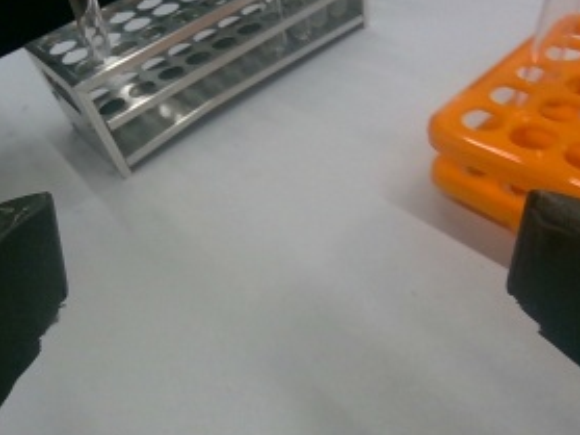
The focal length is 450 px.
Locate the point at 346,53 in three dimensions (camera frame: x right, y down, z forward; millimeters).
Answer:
(44, -132, 363)

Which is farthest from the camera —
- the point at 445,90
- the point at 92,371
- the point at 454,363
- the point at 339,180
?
the point at 445,90

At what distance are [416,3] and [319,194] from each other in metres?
0.243

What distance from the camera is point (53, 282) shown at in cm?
8.0

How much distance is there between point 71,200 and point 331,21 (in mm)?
246

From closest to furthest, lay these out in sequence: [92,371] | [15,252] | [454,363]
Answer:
[15,252] < [454,363] < [92,371]

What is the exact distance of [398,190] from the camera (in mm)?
255

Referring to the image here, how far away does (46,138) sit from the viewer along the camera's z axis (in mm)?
353

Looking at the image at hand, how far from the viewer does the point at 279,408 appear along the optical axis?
0.183 metres

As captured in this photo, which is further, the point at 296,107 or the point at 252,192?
the point at 296,107

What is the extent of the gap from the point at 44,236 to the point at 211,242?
0.172 meters

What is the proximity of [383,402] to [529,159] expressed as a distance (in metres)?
0.112

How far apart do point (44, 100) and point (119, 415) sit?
1.060ft

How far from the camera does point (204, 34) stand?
0.321 metres

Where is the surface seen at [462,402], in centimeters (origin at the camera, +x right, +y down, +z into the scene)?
(6.4, 6.9, 17.5)

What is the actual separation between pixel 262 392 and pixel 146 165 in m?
0.183

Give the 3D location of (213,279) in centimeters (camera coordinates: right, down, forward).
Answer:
(-4.0, 3.2, 23.2)

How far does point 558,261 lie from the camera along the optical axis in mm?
78

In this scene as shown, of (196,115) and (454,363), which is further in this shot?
(196,115)

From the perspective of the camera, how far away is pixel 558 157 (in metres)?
0.186

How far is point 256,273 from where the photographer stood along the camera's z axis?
230mm

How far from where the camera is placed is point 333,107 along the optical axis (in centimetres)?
31.7
